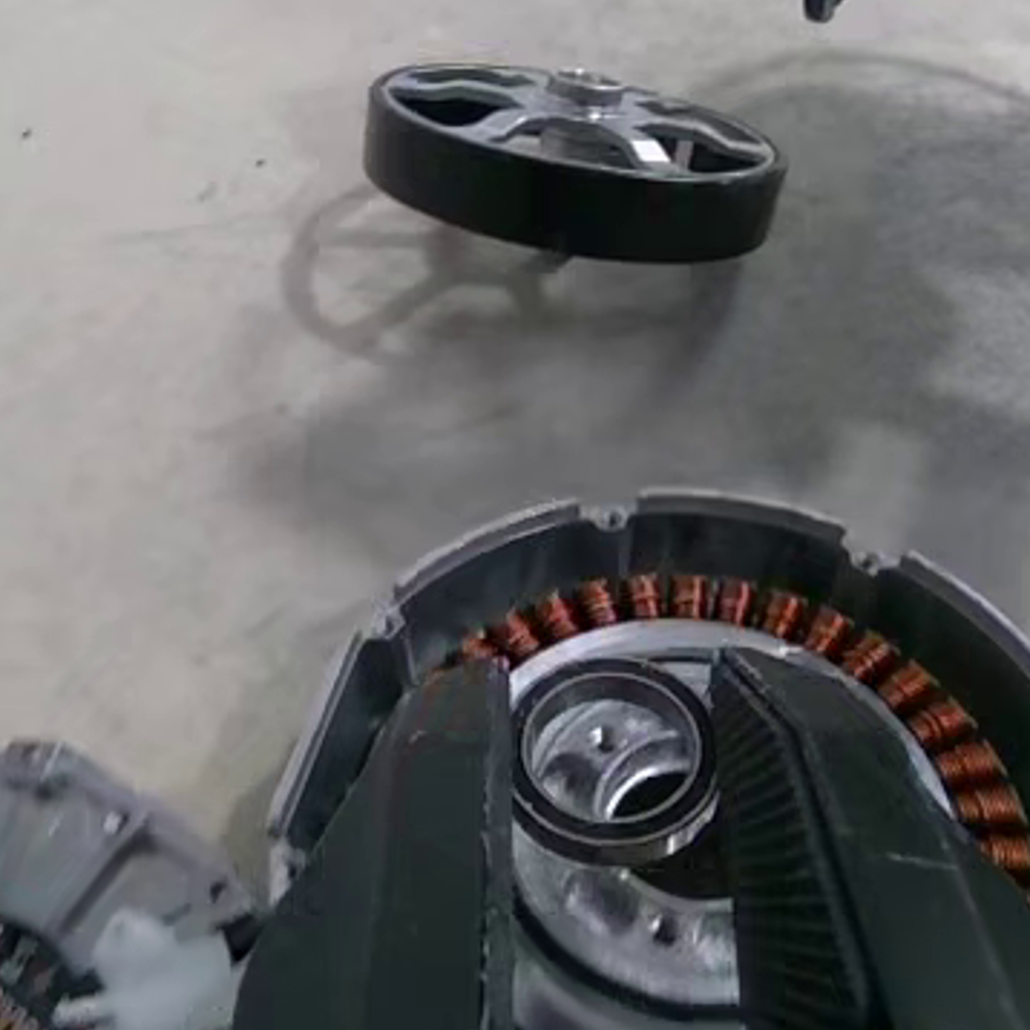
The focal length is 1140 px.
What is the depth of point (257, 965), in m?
0.066
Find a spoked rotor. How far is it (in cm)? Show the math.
Location: (576, 159)
Opposite edges: (366, 115), (773, 209)
Size in pixels = sqrt((773 - 366)^2 + (209 - 115)^2) = 418 px
Physical size: about 7.5 cm
Distance = focal length * physical size / size in pixels = 1140 * 7.5 / 418 = 20.5 cm
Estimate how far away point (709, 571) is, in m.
0.154
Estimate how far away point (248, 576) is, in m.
0.184
